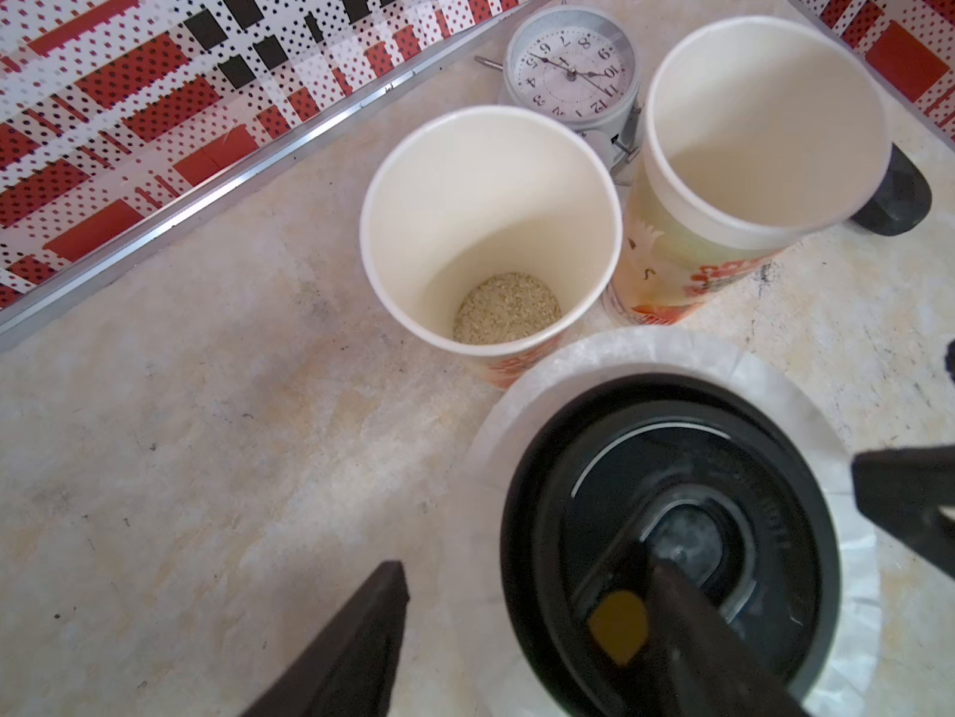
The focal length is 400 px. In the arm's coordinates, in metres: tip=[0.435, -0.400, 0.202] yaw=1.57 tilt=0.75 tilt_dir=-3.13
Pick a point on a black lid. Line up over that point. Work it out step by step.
Black lid: pixel (669, 527)
Where the gripper would land: (523, 580)
Offset right in the image ≈ 0.036 m
Offset up in the image ≈ 0.011 m
Image right, in the arm's axes = (cos(yaw), sin(yaw)) = (cos(1.57), sin(1.57)) = (0.001, 1.000)
Image up, in the arm's axes = (-sin(yaw), cos(yaw)) = (-1.000, 0.001)
Move = offset right × image right + offset up × image up = 0.036 × (0.001, 1.000) + 0.011 × (-1.000, 0.001) = (-0.011, 0.036) m
New position = tip + move = (0.435, -0.400) + (-0.011, 0.036) = (0.424, -0.364) m
Length of the move = √((-0.011)² + 0.036²) = 0.038 m
Lined up to begin with (within 0.02 m)? 0.038 ≥ 0.02, so no
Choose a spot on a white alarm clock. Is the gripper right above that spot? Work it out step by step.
White alarm clock: pixel (569, 67)
Where the gripper would land: (523, 580)
Offset right in the image ≈ 0.035 m
Offset up in the image ≈ 0.300 m
Image right, in the arm's axes = (cos(yaw), sin(yaw)) = (cos(1.57), sin(1.57)) = (0.001, 1.000)
Image up, in the arm's axes = (-sin(yaw), cos(yaw)) = (-1.000, 0.001)
Move = offset right × image right + offset up × image up = 0.035 × (0.001, 1.000) + 0.300 × (-1.000, 0.001) = (-0.300, 0.035) m
New position = tip + move = (0.435, -0.400) + (-0.300, 0.035) = (0.135, -0.365) m
Length of the move = √((-0.300)² + 0.035²) = 0.302 m
Lined up (within 0.02 m)? 0.302 ≥ 0.02, so no
